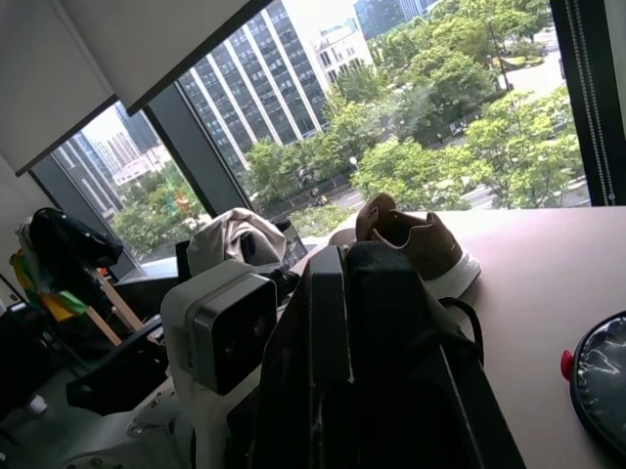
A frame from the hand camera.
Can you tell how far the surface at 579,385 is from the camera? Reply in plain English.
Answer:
Estimated at 322mm.
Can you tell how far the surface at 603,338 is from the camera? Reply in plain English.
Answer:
Estimated at 343mm.
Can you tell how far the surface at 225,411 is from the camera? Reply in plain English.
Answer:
Estimated at 172mm.
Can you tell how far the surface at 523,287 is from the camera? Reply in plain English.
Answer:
Estimated at 472mm.
